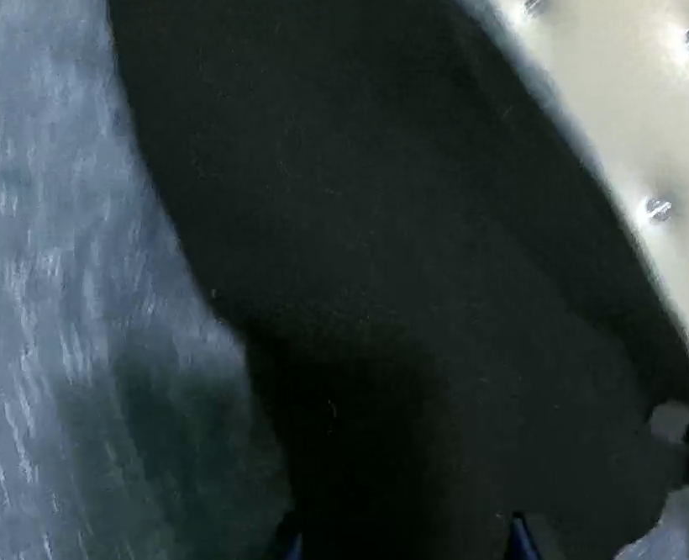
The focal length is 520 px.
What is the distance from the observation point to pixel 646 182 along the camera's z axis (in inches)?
12.81

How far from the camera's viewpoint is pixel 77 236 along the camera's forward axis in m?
0.149

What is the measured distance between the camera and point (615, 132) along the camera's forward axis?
336 mm

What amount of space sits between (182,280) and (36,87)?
10.5cm

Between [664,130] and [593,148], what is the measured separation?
0.057m

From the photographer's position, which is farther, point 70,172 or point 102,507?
point 70,172

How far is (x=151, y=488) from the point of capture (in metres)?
0.124

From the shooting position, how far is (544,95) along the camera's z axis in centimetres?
36.1

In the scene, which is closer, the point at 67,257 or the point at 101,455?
the point at 101,455

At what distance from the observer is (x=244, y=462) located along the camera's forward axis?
0.455 ft

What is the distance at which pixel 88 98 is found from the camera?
174 millimetres

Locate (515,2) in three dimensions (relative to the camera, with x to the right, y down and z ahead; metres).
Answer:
(0.129, -0.237, 0.373)

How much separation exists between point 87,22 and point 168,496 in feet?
0.652

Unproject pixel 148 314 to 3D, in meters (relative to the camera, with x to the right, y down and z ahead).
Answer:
(-0.058, 0.008, 0.147)

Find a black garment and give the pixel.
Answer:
[377, 282]

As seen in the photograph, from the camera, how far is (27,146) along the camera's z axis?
15.4cm

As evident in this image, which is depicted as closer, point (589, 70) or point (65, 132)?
point (65, 132)

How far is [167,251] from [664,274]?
327mm
